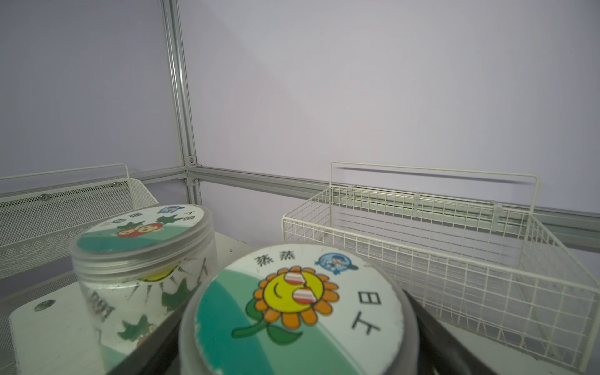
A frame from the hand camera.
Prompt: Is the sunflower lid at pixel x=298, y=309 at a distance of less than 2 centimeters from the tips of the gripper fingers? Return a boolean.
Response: false

